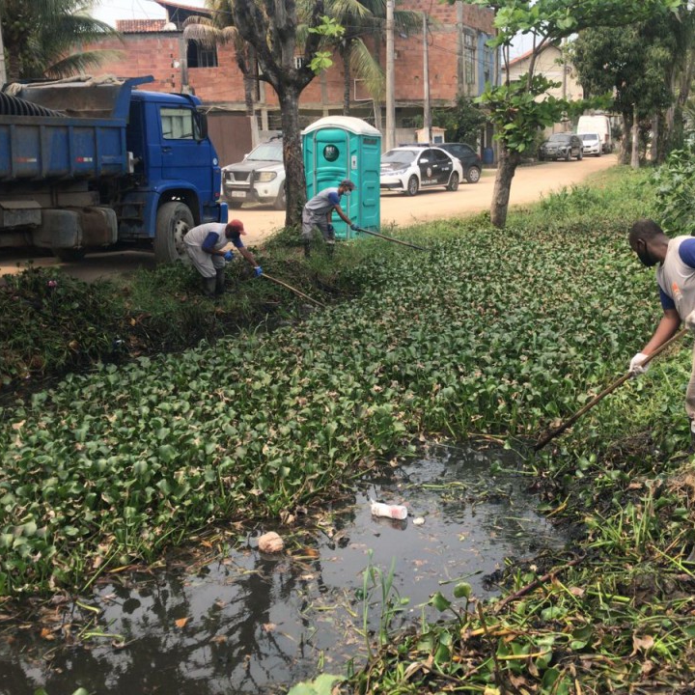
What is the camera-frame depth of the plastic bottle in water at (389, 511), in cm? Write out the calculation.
Opposite edges: (369, 508), (408, 513)
True size across the view ~ 23.7 cm
Apparent size = sqrt((408 - 369)**2 + (513 - 508)**2) = 39 px
Focal length ~ 950 px
Distance from the camera = focal length * true size / apparent size = 950 * 23.7 / 39 = 577.3 cm
